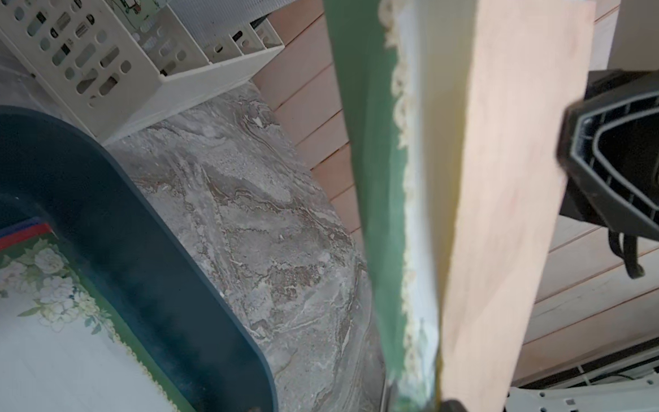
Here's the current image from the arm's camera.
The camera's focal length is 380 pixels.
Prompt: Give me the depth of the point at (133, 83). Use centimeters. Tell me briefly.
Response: The camera is separated from the point at (133, 83) by 28.9 centimeters.

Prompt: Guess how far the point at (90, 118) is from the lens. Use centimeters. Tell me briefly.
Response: The point at (90, 118) has a depth from the camera of 30.7 centimeters.

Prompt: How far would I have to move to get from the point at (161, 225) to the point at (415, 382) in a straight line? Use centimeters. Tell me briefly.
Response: distance from the point at (161, 225) to the point at (415, 382) is roughly 21.1 centimeters

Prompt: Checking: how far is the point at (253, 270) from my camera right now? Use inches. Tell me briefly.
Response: Along the camera's viewing axis, the point at (253, 270) is 16.2 inches out.

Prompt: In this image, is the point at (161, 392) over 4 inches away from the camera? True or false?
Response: true

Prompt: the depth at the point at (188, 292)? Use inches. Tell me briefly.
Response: The point at (188, 292) appears at a camera distance of 10.2 inches.

